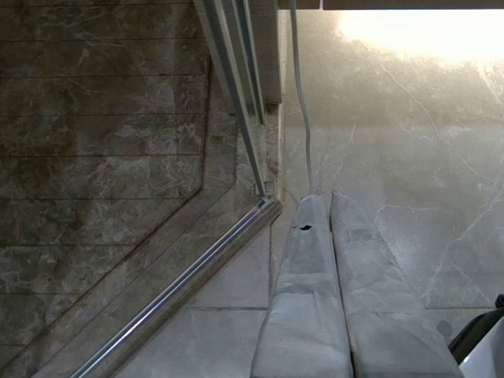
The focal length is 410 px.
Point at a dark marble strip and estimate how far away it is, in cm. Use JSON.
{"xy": [84, 177], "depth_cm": 67.8}
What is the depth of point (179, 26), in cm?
77.5
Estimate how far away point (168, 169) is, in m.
0.69
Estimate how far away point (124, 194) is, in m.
0.67
